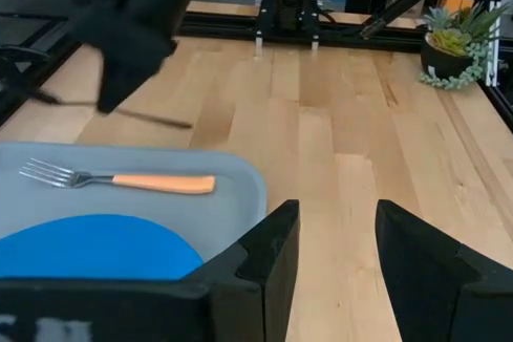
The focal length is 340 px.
The lateral shift required before the jaws line up with the fork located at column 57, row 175 is 29.6 cm left.
The lateral offset of the tray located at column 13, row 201 from the gripper fingertips is 32.1 cm left.
The fork has a depth from the camera of 38.5 cm.
Projected onto the approach axis, the distance from the fingertips to the tray comes to 22.0 cm.
